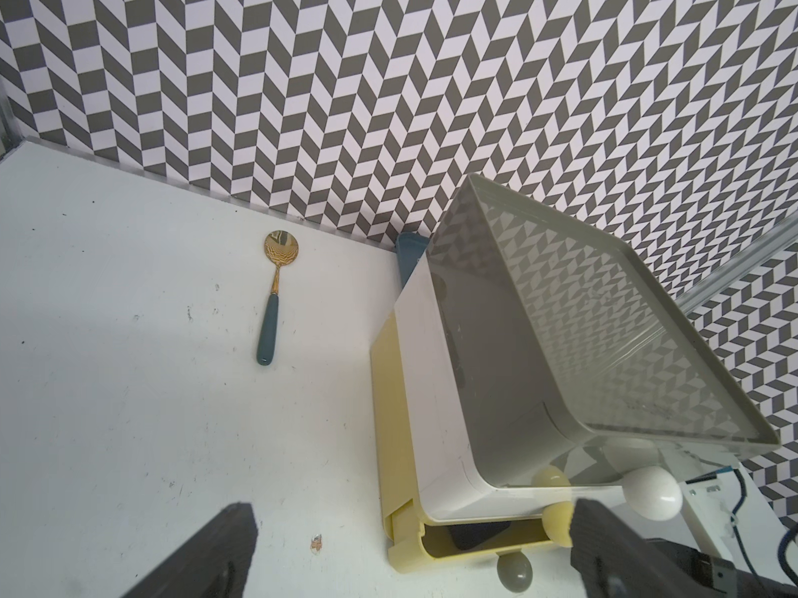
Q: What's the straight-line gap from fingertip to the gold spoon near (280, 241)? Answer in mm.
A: I'd put it at 398 mm.
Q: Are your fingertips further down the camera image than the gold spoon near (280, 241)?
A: Yes.
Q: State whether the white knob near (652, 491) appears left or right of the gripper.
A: It's right for the white knob near (652, 491).
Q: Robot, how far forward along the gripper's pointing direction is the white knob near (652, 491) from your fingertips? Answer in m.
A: About 0.069 m.
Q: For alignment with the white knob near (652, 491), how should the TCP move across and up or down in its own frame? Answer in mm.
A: It's 147 mm right and 83 mm down in the gripper's frame.
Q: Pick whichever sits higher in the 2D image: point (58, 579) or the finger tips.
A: In the 2D image, the finger tips appear higher than point (58, 579).
